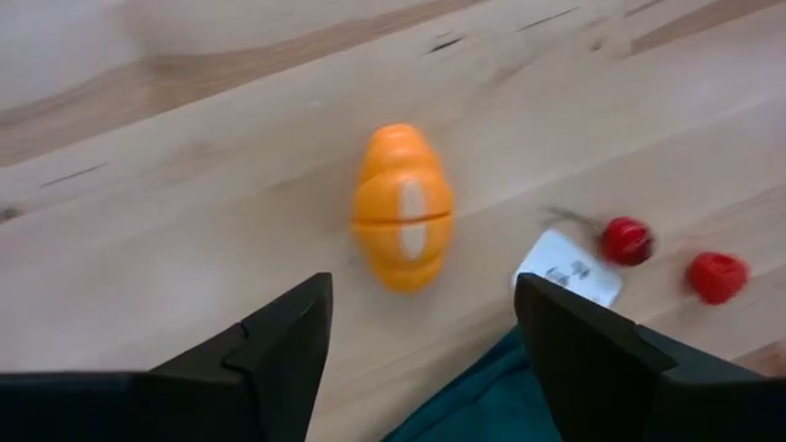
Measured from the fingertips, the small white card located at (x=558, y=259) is 11.5 cm away.
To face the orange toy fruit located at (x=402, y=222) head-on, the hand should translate 0.8 cm left and 0.3 cm up.
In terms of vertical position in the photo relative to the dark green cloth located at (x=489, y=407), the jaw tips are further up.
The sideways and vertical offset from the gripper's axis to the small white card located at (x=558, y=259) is 7.1 cm right and 2.9 cm down.
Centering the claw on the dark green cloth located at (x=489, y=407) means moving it 3.5 cm right and 9.2 cm down.
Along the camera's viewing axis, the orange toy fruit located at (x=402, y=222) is 15.6 cm out.
